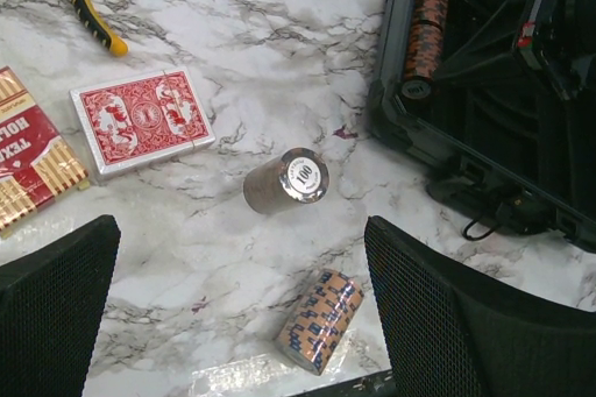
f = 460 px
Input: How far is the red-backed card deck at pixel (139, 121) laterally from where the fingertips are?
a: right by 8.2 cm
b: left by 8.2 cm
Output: b
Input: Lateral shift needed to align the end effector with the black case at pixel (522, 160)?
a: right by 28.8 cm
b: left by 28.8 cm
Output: a
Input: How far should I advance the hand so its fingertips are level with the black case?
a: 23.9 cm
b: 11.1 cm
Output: a
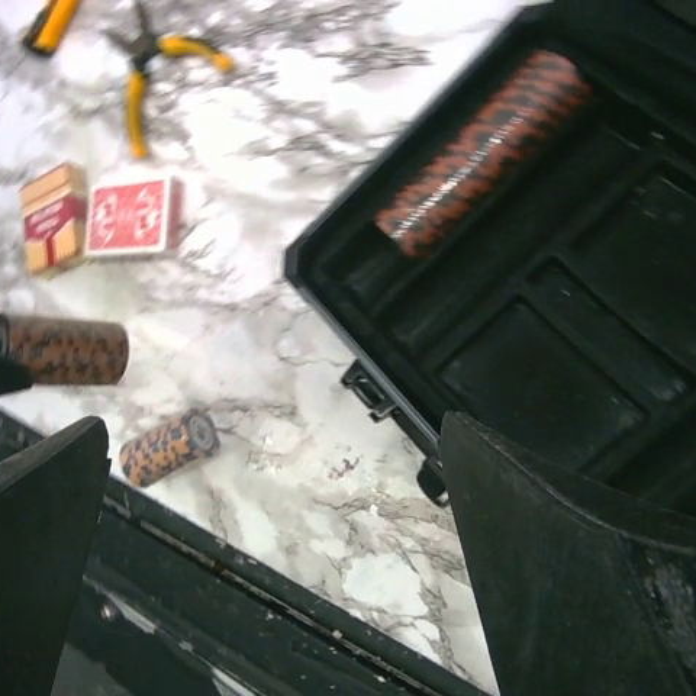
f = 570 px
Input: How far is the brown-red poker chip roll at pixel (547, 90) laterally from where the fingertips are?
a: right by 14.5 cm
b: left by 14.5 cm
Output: a
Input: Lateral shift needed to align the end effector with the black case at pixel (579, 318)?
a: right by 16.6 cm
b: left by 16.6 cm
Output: a
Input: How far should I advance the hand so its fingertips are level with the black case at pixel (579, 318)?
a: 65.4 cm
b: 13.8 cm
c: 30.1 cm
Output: b
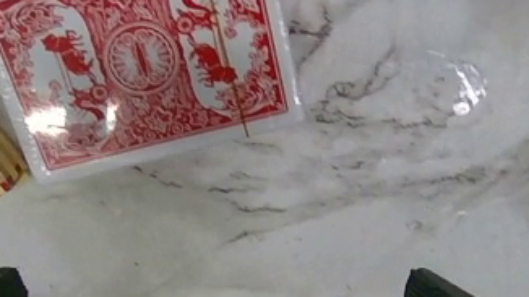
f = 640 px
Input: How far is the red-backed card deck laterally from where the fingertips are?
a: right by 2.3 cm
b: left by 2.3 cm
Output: b
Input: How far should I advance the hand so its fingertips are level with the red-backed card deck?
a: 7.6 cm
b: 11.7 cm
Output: a
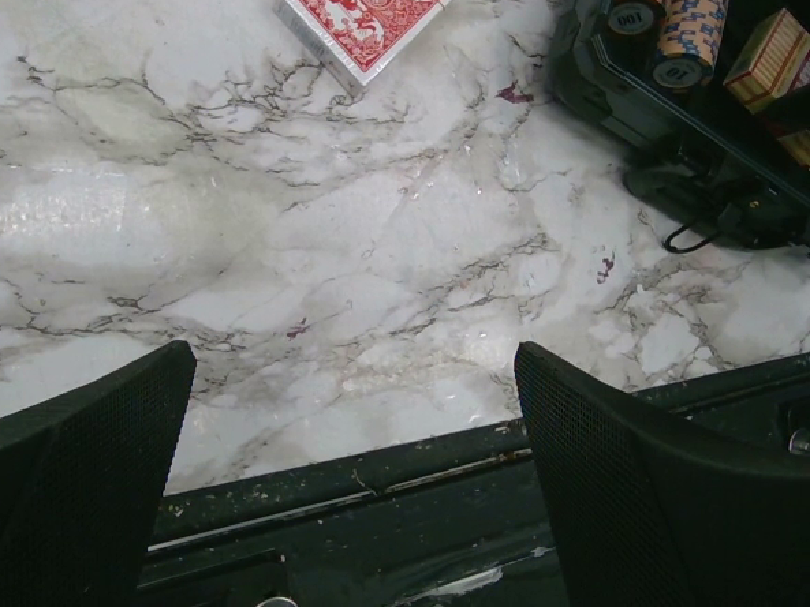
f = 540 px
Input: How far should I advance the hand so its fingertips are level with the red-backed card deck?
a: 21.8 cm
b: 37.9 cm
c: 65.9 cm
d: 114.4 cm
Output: a
